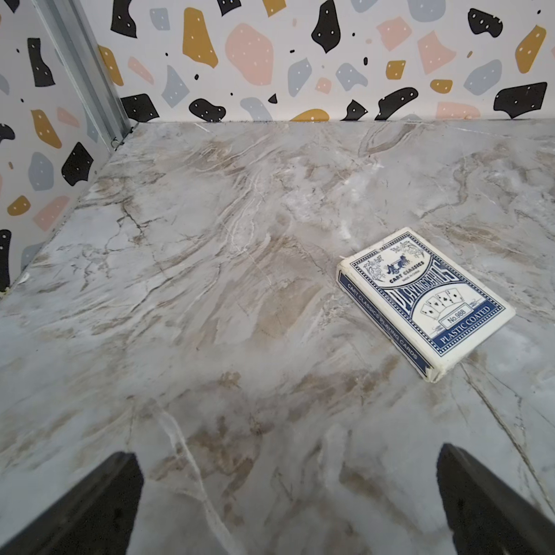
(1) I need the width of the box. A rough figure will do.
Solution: 88 mm
